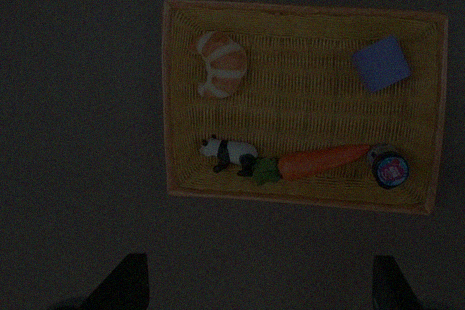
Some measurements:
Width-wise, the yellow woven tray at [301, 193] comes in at 27.7 centimeters.
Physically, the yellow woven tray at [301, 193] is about 39.8 centimeters in length.
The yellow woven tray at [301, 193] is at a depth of 57.7 centimeters.
